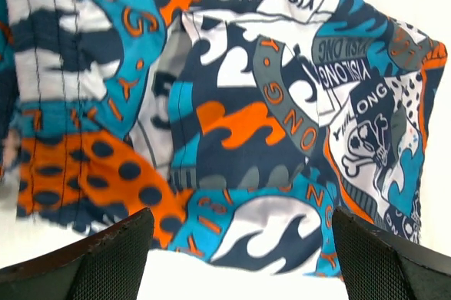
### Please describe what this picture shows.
A crumpled, patterned fabric item in navy, blue, orange and white, with wave shapes, lettering and a skull and crossbones, lies on a white surface in front of two dark gripper fingers.

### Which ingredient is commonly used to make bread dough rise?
Yeast

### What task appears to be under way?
Possibly folding or picking up fabric

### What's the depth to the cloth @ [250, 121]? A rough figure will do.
9 in

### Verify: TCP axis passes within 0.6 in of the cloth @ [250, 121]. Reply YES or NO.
NO

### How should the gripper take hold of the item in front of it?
It should pinch a raised fold or an edge gently and lift slowly, so that the soft material does not slip or snag.

